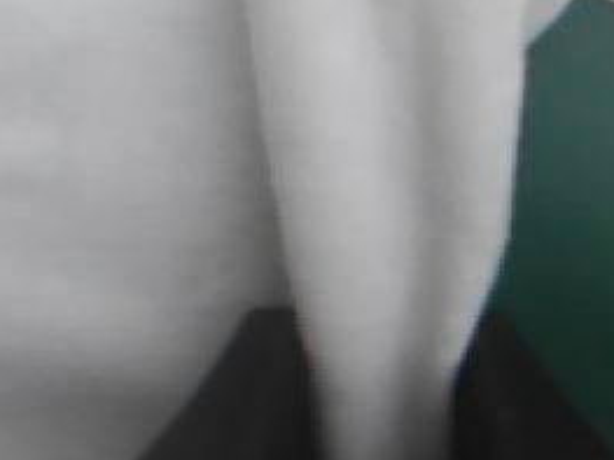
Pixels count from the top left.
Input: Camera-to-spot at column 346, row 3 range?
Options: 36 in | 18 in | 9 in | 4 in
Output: 4 in
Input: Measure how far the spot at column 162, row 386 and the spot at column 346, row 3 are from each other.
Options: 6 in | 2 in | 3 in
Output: 2 in
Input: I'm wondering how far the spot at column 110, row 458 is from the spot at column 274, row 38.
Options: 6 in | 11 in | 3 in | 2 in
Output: 2 in
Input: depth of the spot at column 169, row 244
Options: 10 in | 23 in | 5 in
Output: 5 in
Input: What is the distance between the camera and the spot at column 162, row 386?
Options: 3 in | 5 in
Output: 5 in
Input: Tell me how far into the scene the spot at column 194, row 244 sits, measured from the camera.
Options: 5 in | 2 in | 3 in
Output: 5 in
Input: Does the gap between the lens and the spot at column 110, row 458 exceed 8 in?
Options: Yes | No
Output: No
